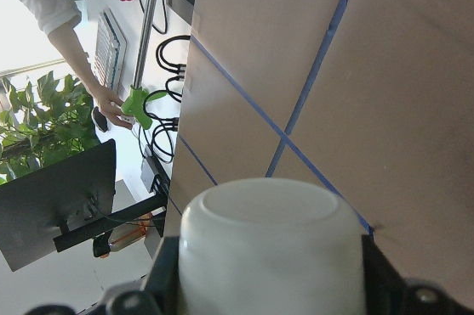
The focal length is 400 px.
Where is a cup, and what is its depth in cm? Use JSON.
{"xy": [271, 244], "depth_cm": 10.6}
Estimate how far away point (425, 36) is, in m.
0.330
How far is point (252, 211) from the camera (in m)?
0.121
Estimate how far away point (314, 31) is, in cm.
42.6
